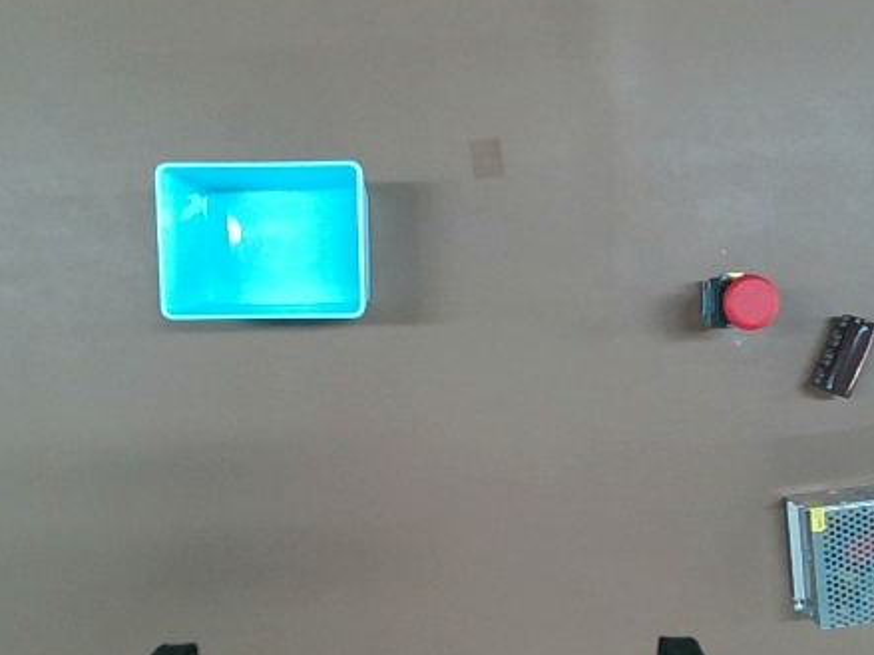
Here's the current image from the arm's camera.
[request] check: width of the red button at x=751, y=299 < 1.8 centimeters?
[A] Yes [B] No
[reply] B
